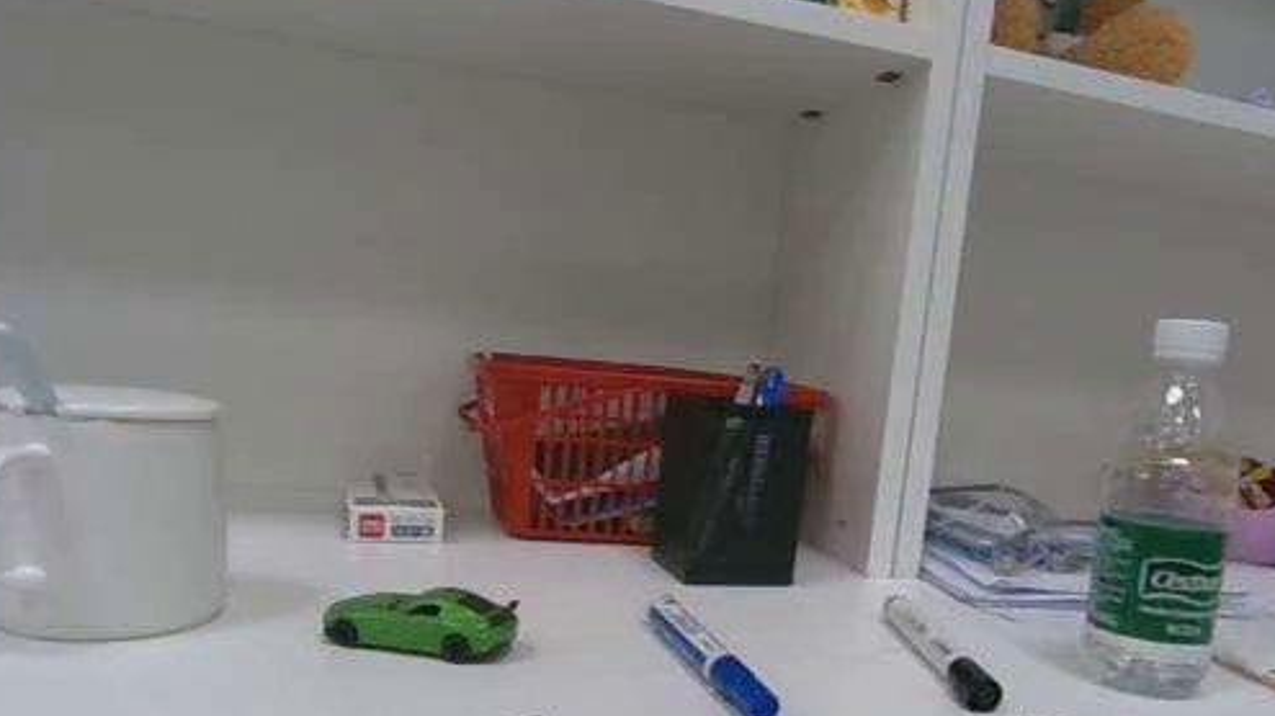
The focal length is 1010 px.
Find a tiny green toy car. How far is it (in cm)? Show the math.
Pixel: (457, 627)
Opposite edges: (325, 624), (516, 624)
Size in the image = 516 - 325 = 191 px
Physical size: about 8.1 cm
Depth = focal length * physical size / size in the image = 1010 * 8.1 / 191 = 42.8 cm
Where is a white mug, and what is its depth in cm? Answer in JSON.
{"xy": [91, 513], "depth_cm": 39.6}
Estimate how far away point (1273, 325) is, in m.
1.03
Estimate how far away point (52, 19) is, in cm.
67.1
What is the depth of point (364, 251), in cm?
75.8
